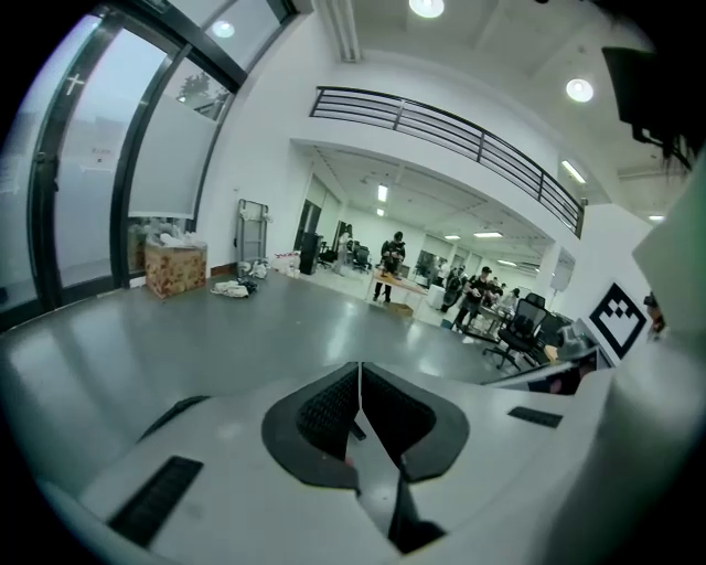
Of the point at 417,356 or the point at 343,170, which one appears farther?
the point at 343,170

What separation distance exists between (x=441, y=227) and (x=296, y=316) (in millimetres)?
5041

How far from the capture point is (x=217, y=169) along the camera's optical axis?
1379mm

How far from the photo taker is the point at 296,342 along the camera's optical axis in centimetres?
134.4

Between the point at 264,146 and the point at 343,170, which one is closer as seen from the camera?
the point at 264,146

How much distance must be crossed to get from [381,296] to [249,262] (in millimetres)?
2947

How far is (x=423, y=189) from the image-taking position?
349.4cm

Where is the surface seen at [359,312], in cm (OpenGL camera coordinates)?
(0.2, -44.1, -236.8)

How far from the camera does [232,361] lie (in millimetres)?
903

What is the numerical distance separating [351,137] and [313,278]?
3.036m

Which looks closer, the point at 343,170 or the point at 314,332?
the point at 314,332

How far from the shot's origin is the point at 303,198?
3.568 m

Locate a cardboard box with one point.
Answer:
[174,268]

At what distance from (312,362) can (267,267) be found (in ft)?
7.746

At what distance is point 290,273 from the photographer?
2904 millimetres

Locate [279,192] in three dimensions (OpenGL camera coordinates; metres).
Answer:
(-1.424, 1.610, -2.654)

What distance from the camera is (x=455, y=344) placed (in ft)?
7.223

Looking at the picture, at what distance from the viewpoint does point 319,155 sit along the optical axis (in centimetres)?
320.2
